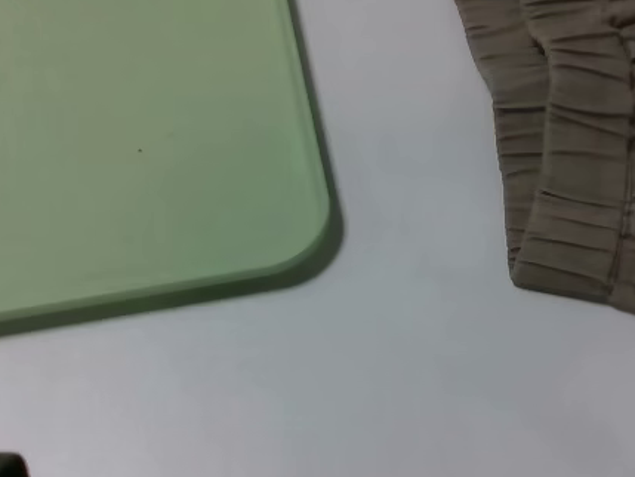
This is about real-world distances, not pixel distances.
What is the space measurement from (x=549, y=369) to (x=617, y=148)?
0.11 m

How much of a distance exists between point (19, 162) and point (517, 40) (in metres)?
0.25

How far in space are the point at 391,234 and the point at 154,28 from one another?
17.3cm

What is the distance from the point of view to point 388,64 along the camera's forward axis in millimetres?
469

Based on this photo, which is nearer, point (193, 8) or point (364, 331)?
point (364, 331)

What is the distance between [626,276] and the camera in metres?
0.38

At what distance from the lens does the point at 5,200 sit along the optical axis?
42.6 centimetres

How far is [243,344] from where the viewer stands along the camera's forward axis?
38.6 cm

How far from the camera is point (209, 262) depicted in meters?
0.40

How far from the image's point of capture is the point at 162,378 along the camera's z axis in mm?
379

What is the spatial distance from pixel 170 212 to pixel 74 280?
0.05 m

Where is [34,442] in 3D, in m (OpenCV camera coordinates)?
(-0.113, 0.082, 0.367)

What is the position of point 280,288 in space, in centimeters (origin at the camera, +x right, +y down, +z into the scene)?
(-1.6, 2.2, 40.0)

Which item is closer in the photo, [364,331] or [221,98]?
[364,331]

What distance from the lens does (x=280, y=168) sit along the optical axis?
0.43m

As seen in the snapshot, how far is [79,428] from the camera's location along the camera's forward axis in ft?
1.21

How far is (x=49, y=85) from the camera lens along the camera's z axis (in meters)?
0.46

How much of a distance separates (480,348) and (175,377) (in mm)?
130

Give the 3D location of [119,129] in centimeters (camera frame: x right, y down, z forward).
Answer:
(-9.5, -5.2, 44.6)

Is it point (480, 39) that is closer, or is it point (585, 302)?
point (585, 302)
